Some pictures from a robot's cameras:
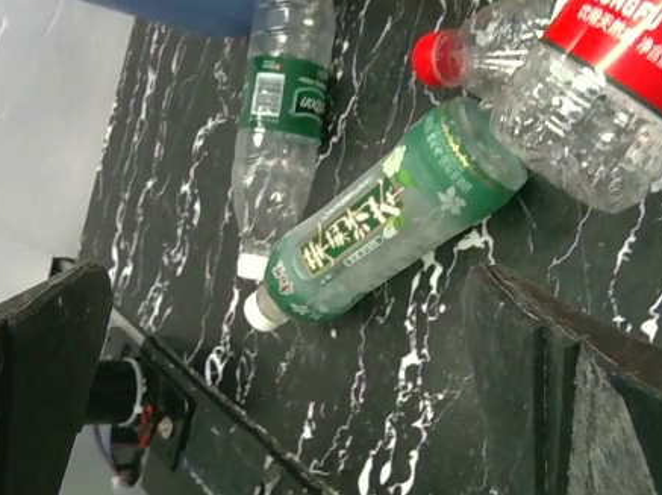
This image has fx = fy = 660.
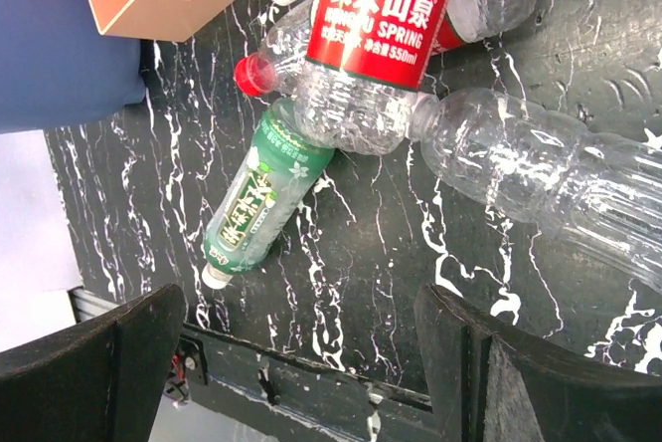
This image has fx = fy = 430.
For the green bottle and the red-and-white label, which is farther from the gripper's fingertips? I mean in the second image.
The green bottle
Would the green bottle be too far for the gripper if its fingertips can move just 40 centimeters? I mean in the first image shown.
No
